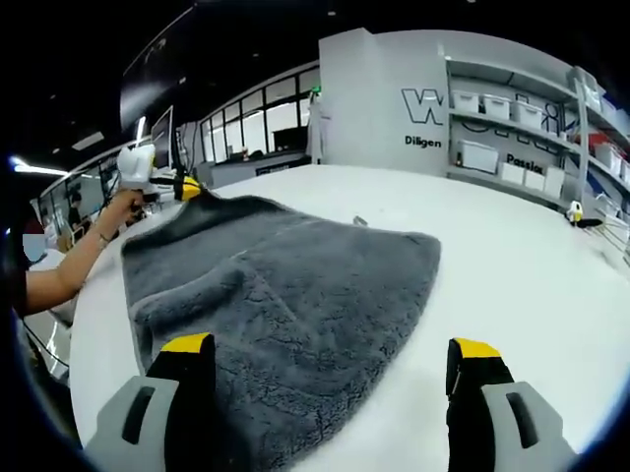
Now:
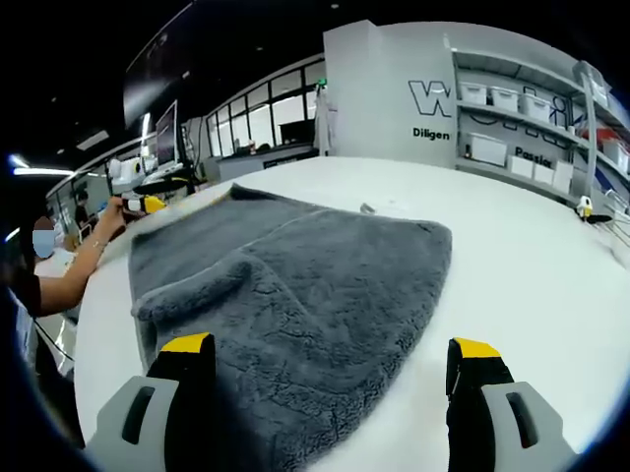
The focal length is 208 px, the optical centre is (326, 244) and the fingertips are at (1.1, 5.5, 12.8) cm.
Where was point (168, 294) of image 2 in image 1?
[164, 300]
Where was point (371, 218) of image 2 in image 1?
[362, 229]
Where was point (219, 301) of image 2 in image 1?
[212, 308]
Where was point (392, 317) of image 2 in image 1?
[377, 325]
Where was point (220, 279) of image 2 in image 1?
[213, 287]
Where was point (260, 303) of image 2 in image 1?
[252, 310]
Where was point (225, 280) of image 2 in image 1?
[219, 288]
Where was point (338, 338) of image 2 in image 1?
[324, 345]
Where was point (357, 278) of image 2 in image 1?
[346, 288]
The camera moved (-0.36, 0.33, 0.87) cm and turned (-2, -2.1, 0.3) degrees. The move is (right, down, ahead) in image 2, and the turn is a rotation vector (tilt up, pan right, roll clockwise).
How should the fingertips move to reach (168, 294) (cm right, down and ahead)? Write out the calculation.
Match in image 1: (164, 300)
Lens distortion: too large to triangulate
Depth by eye ≈ 14.5 cm
Right of the camera ≈ -14.4 cm
Down from the camera ≈ 4.6 cm
Offset = (right, down, depth) - fingertips = (-14.4, 4.6, 14.5) - (1.1, 5.5, 12.8) = (-15.5, -0.9, 1.7) cm
Between the fingers? no
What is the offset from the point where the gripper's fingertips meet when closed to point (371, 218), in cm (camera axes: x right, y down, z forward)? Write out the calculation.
Match in image 1: (362, 229)
Lens distortion: small
With the camera's turn undone = (362, 229) rotated by (2, 2.1, -0.3) degrees = (370, 221)
Disparity in y = 221 - 218 = 3 px, too small to triangulate
Depth by eye ≈ 29.2 cm
Right of the camera = (x - centre x) × depth / focal length = (371 - 326) × 29.2 / 208 = 6.3 cm
Down from the camera = (y - centre y) × depth / focal length = (218 - 244) × 29.2 / 208 = -3.6 cm
Offset = (right, down, depth) - fingertips = (6.3, -3.6, 29.2) - (1.1, 5.5, 12.8) = (5.2, -9.1, 16.4) cm
Between the fingers? no
